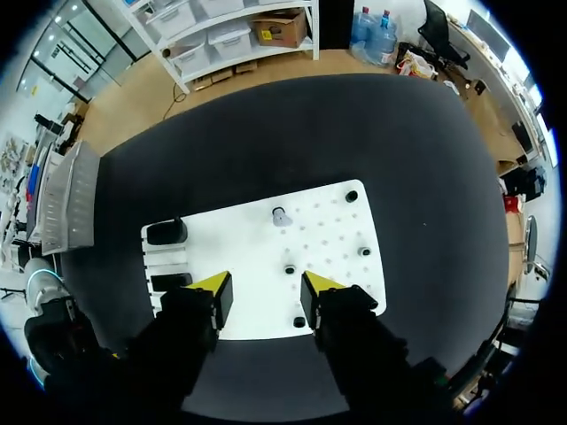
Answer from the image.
Weighing the pale earbud near (x=281, y=216) against the point at (x=190, y=98) for camera distance, the nearer is the pale earbud near (x=281, y=216).
In this image, the depth of the point at (x=305, y=79) is roughly 24.4 centimetres.
The camera's distance to the point at (x=278, y=151) comes out to 22.2 centimetres.
The estimated depth of the point at (x=213, y=79) from the camera is 124.1 centimetres.
From the viewpoint of this photo, the point at (x=174, y=232) is 18.5 centimetres away.
The distance from the camera to the point at (x=128, y=191) is 25.2 centimetres.
The point at (x=174, y=232) lies at a distance from the pale earbud near (x=281, y=216) of about 11.7 centimetres.
Measured from the camera, the point at (x=160, y=233) is 18.8 centimetres away.
